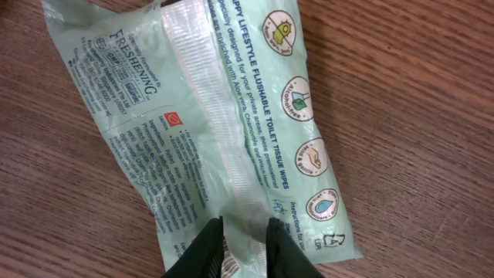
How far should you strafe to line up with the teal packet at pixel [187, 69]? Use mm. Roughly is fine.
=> Something like 19 mm to the left.
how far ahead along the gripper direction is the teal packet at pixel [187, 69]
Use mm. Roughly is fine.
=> 15 mm more.
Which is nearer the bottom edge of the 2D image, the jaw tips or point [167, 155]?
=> The jaw tips are nearer the bottom of the 2D image than point [167, 155].
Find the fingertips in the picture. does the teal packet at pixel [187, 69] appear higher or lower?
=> In the picture, the teal packet at pixel [187, 69] appears higher than the fingertips.
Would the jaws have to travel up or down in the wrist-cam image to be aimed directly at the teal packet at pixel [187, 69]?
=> Camera frame says up.
